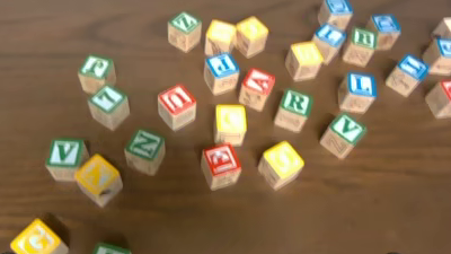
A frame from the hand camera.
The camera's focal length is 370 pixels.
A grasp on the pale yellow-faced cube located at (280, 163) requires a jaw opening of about 4 cm.
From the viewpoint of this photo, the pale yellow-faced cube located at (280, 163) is 35 cm away.
